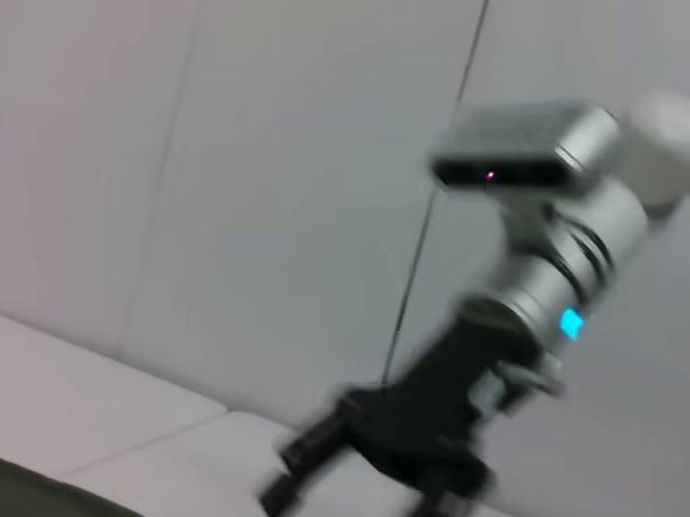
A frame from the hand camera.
**Question:** Looking at this photo, what's the depth of the spot at (61, 44) (millimetres)?
**Answer:** 971 mm from the camera.

**Question:** Checking: how far is the spot at (38, 136) from my camera right now (millimetres)?
**Answer:** 989 mm or so.

**Question:** Taking depth into account, what's the distance between the spot at (564, 53) and the spot at (143, 436) (millimetres)?
**Answer:** I get 622 mm.

**Question:** Depth-wise, how much farther is the spot at (70, 332) than the spot at (143, 436) (millimetres)?
**Answer:** Approximately 270 mm.

